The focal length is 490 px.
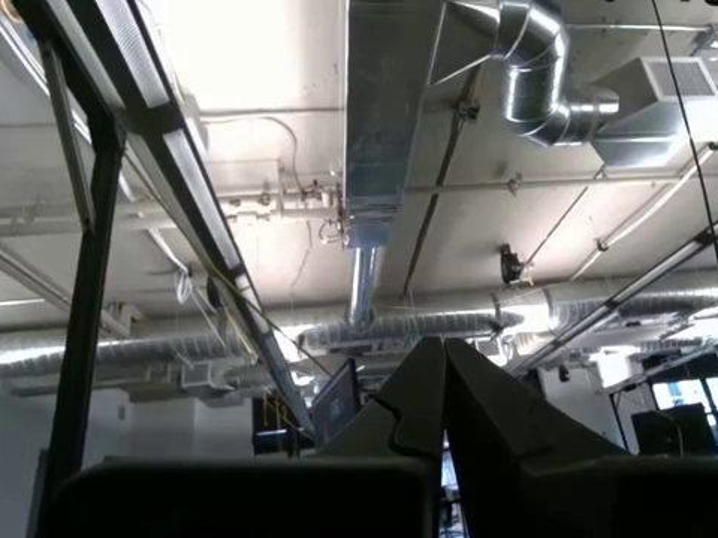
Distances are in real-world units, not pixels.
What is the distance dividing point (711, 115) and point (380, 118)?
4.961 feet

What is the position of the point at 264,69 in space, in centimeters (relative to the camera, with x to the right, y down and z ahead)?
(-40.3, -85.8, 214.3)

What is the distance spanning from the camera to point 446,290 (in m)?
4.087

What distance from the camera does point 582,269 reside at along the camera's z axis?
393.5 cm

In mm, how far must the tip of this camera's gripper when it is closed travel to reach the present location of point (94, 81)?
1186

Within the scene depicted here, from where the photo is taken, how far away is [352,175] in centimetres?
206.3

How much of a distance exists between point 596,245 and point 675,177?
2.662 ft

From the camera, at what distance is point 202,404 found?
5.016 meters

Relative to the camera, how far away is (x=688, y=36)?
2.143 m

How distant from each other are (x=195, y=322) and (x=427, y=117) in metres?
2.736

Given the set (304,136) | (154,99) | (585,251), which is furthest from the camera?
(585,251)

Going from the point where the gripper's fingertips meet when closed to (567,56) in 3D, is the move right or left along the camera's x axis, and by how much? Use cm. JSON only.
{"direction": "right", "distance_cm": 77.1}

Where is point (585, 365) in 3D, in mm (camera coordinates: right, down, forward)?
(2240, 954, 4621)

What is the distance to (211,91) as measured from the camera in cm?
222.0

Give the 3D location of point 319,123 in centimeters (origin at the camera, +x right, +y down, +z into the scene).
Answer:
(-18.8, -71.3, 242.2)

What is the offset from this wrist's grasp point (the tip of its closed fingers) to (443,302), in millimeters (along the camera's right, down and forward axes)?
(693, 263, 3930)

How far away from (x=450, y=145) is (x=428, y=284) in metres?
1.576

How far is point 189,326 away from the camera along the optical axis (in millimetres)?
4184

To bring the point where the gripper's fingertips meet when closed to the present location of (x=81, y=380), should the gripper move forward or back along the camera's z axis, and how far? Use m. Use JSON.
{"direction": "forward", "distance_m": 0.655}

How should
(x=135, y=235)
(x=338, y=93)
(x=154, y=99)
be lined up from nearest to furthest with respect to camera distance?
1. (x=154, y=99)
2. (x=338, y=93)
3. (x=135, y=235)

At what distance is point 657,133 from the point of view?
208.2cm

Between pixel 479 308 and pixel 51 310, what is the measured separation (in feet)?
10.915

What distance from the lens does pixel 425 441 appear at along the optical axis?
0.201 ft

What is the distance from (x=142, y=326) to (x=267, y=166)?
2254mm

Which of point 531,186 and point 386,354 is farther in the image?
point 386,354

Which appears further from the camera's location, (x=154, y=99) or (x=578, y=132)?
(x=578, y=132)

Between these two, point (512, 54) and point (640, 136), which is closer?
point (512, 54)
